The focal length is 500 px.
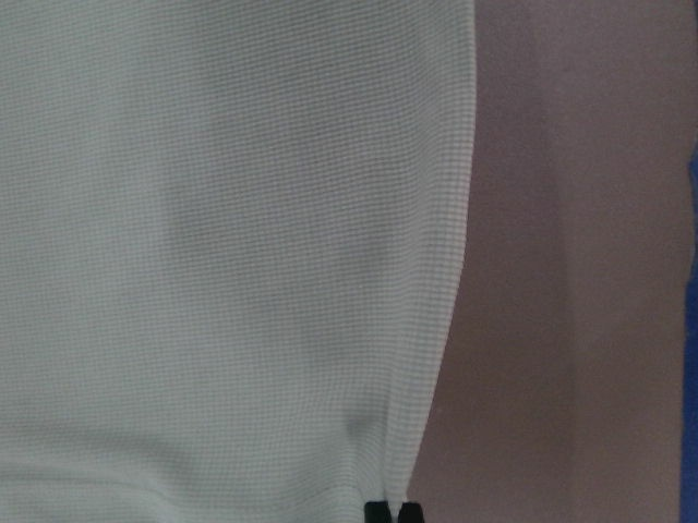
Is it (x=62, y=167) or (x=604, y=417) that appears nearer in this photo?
(x=604, y=417)

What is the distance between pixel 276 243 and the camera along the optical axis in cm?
18.9

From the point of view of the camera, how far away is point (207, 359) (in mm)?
194

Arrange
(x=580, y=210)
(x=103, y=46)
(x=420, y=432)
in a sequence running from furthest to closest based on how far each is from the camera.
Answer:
(x=103, y=46) > (x=580, y=210) > (x=420, y=432)

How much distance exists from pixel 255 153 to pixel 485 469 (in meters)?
0.144

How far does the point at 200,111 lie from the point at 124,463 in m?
0.141

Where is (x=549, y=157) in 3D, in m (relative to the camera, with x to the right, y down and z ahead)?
(0.069, -0.036, 0.175)

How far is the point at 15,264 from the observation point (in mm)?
205

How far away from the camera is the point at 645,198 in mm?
171

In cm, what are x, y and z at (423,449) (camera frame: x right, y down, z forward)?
(2.7, 7.0, 18.7)

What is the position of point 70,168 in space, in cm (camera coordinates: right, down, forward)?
(-11.2, -3.7, 20.1)

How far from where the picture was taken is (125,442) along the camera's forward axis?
0.200 metres

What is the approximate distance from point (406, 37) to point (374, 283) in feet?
0.287

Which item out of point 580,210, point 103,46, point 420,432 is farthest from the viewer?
point 103,46

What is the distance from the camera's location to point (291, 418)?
191 millimetres

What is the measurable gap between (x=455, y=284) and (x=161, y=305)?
0.113m

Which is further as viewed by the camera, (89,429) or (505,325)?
(89,429)

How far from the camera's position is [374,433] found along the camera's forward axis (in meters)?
0.182

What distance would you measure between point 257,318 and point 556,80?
137 millimetres

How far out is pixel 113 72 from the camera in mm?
196

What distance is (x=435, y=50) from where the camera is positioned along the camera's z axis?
0.169m

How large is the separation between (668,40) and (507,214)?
0.252 feet

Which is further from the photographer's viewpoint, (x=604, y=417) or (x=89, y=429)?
(x=89, y=429)
